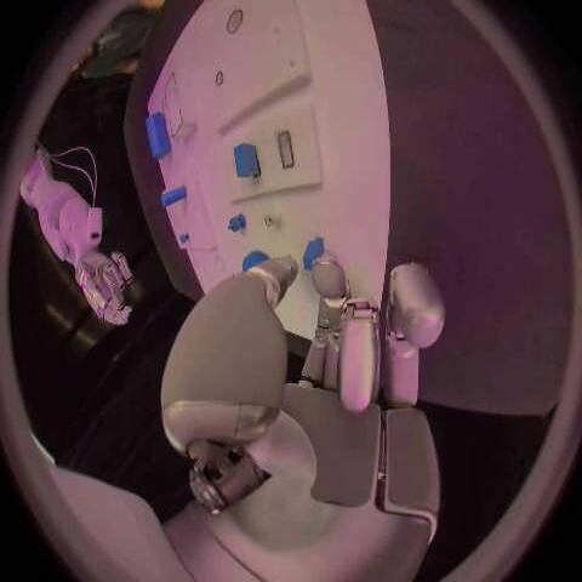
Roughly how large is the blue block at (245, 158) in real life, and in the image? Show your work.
Real span: about 2.5 cm
Edges: (243, 143), (249, 176)
Span in pixels = sqrt((249 - 243)^2 + (176 - 143)^2) = 34 px
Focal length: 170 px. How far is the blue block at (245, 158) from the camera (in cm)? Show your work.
Distance from the camera = focal length * real span / span in pixels = 170 * 2.5 / 34 = 12.5 cm
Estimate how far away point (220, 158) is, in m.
0.154
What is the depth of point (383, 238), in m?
0.117
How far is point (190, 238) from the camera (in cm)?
27.1
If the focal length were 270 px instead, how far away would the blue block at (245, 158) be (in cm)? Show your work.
Distance from the camera = focal length * real span / span in pixels = 270 * 2.5 / 34 = 19.9 cm
